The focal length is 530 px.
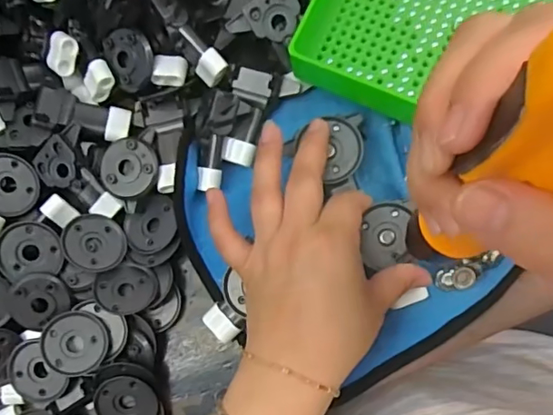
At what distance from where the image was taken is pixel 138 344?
0.348 metres

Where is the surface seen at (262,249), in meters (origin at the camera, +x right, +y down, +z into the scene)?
(-0.008, 0.025, 0.298)

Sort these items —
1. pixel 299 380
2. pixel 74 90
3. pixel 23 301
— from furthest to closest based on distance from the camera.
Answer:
pixel 74 90 → pixel 23 301 → pixel 299 380

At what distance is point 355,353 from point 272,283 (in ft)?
0.187

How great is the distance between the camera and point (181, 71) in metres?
0.369

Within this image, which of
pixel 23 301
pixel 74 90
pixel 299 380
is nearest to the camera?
pixel 299 380

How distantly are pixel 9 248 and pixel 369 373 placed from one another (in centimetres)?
24.8

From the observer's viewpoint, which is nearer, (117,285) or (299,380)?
(299,380)

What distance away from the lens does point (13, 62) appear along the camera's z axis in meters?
0.370

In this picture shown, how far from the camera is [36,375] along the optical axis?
338mm

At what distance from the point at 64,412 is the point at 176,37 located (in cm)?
26.3

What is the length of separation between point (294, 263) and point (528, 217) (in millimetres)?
147

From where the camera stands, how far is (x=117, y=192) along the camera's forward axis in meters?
0.360

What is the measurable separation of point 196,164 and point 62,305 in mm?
132

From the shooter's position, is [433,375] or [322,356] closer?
[322,356]

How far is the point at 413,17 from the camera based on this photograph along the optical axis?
14.06 inches

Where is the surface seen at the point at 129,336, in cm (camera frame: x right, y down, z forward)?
(-10.0, 8.8, 34.8)

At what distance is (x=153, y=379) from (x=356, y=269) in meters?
0.166

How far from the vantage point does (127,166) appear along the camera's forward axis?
0.359 m

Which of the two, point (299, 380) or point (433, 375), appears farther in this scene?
point (433, 375)

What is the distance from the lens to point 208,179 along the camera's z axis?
353 mm

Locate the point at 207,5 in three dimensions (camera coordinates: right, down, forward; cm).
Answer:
(-4.9, -13.8, 38.6)

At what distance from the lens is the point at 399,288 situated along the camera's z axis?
0.309m
